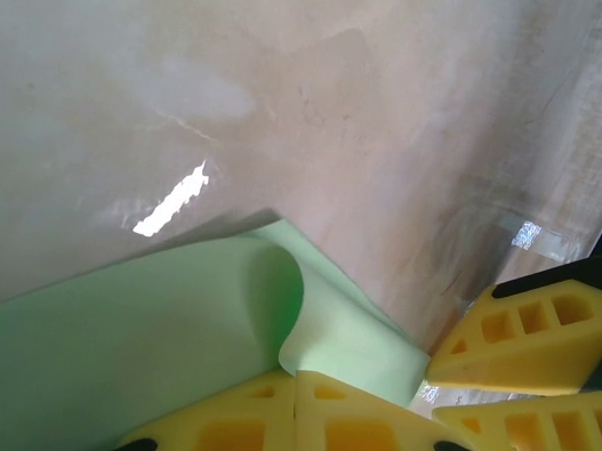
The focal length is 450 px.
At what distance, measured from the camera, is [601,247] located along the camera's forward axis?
1.463ft

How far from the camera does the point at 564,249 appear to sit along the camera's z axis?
312mm

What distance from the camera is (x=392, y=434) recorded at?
6.8cm

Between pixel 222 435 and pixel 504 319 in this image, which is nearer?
pixel 222 435

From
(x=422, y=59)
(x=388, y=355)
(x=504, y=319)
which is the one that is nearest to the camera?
(x=422, y=59)

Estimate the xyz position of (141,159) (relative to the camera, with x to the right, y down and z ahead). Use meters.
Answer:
(-0.019, -0.008, 0.052)

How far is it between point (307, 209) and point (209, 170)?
0.024m

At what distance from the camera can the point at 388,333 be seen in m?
0.119

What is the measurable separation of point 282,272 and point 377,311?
47 millimetres

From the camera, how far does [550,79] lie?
0.155 m

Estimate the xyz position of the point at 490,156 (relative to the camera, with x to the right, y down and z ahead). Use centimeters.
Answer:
(5.8, -2.1, 13.9)

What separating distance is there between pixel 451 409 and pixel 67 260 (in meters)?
0.130

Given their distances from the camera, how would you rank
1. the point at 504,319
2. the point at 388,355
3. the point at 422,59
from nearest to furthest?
the point at 422,59 → the point at 388,355 → the point at 504,319

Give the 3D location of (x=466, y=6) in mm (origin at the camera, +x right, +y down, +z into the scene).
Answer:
(35, -47, 96)

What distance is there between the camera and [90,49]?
0.044 meters

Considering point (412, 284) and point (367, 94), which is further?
point (412, 284)

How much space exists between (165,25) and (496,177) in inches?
5.03

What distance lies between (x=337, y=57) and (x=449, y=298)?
0.110m

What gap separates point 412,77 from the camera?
0.090 metres

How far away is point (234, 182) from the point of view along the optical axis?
0.212 feet

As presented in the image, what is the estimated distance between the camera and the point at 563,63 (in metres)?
0.161

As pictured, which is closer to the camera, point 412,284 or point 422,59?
point 422,59
